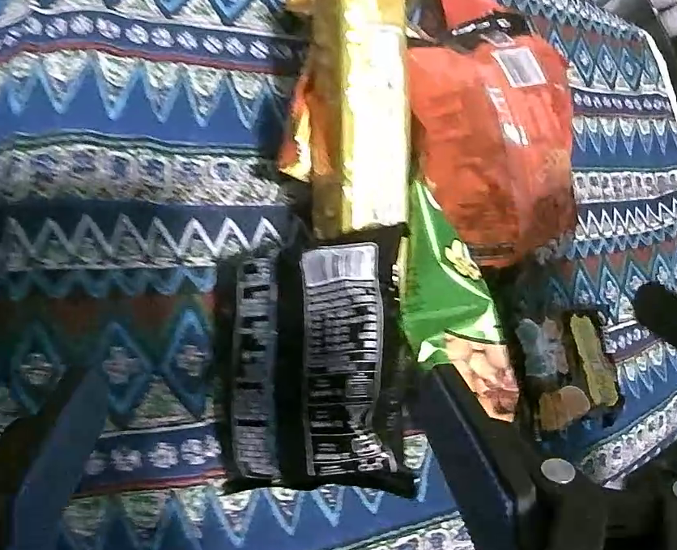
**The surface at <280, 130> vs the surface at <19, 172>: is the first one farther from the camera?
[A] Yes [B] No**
A

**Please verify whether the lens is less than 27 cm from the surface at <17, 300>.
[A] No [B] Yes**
B

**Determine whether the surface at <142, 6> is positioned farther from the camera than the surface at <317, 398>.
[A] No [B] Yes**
B

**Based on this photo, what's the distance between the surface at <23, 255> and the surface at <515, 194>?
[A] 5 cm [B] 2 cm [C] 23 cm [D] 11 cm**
C

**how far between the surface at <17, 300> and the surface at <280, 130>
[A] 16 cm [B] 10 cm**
A

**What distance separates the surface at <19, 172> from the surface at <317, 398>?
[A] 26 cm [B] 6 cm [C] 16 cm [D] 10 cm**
C

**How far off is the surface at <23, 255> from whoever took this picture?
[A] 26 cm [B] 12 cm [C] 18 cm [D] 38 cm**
C

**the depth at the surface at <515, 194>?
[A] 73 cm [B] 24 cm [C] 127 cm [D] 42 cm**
B

